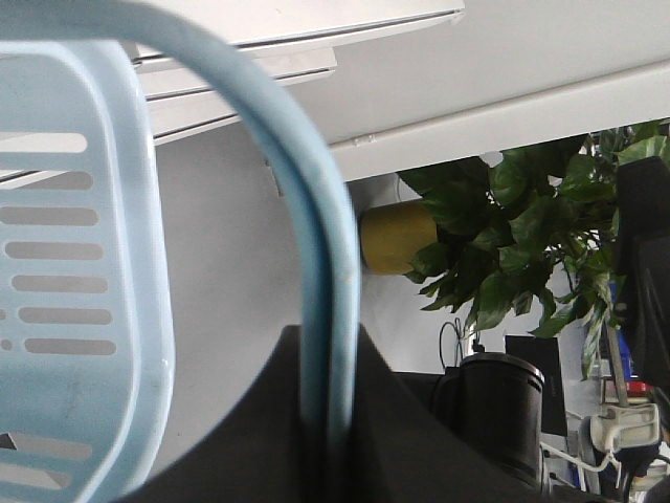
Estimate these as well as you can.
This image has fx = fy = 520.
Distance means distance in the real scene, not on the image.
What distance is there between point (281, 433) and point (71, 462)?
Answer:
Somewhere around 0.206 meters.
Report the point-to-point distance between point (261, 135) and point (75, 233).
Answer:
About 0.195 meters apart.
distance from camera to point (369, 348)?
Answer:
About 0.099 meters.
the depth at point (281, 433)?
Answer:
0.073 meters from the camera.
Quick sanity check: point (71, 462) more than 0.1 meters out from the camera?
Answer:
yes
